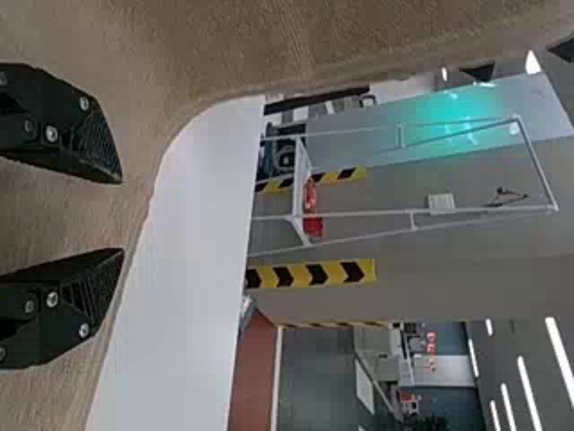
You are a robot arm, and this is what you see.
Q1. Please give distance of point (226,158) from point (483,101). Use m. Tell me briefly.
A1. The distance is about 2.51 m.

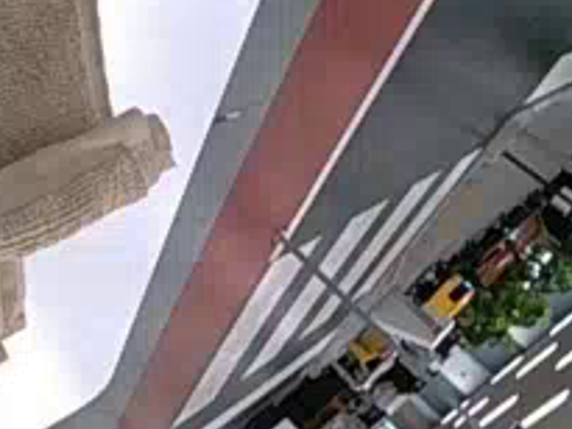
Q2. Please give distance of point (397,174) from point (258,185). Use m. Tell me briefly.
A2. The distance is about 2.12 m.

